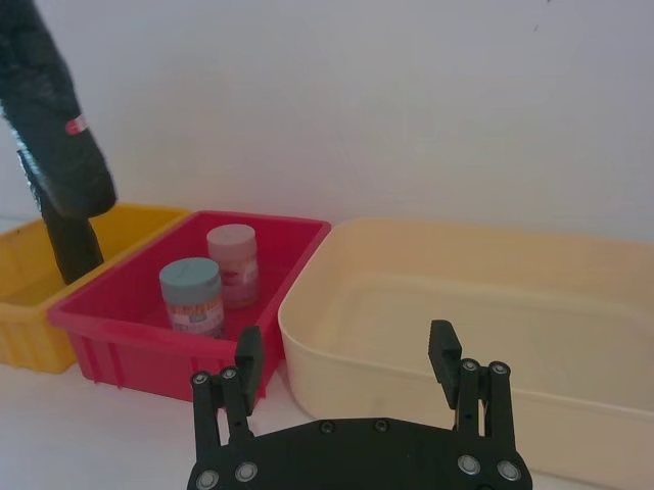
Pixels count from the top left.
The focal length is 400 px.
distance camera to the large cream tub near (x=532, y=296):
435 mm
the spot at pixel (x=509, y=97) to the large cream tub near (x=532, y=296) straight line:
218 mm
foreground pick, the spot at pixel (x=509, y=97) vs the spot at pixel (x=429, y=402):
The spot at pixel (x=429, y=402)
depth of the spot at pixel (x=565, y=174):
445 mm
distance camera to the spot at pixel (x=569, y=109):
418 mm
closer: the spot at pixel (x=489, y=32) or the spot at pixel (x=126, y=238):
The spot at pixel (x=489, y=32)
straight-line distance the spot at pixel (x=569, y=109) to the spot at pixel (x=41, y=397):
567 mm
